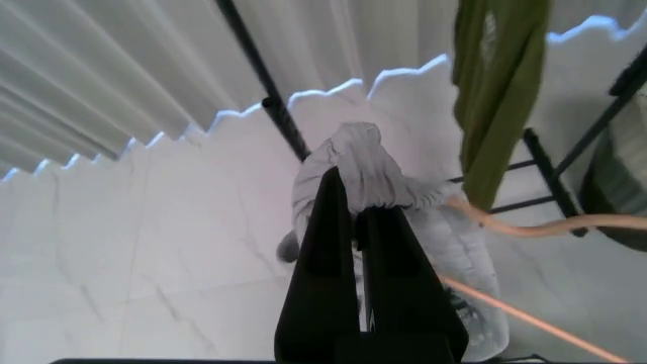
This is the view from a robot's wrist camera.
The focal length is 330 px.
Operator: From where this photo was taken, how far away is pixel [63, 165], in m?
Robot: 1.719 m
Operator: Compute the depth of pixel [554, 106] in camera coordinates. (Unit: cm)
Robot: 121.9 cm
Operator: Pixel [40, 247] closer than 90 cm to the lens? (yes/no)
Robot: no
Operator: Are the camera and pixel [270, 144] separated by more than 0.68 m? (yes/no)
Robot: yes
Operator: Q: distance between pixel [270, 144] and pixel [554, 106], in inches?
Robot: 45.0 in
